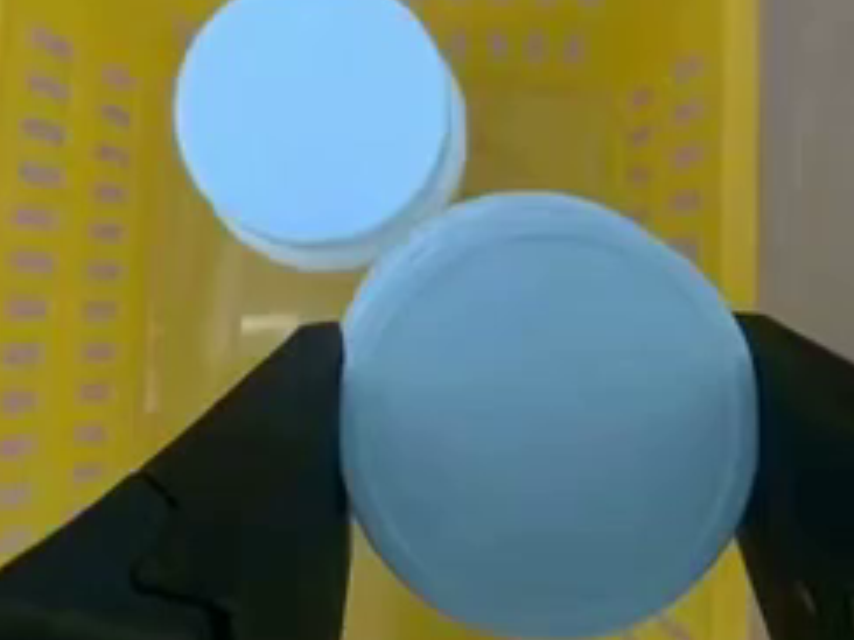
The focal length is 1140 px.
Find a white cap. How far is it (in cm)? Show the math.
Position in the image: (544, 389)
Endpoints: (551, 197), (551, 638)
Apparent span = 638 - 197 = 441 px
Physical span ~ 3.5 cm
Depth = focal length * physical span / apparent span = 1140 * 3.5 / 441 = 9.0 cm
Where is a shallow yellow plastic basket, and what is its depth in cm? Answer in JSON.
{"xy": [586, 1], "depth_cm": 18.0}
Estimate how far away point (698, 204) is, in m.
0.17
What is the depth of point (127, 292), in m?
0.21
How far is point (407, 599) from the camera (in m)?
0.20
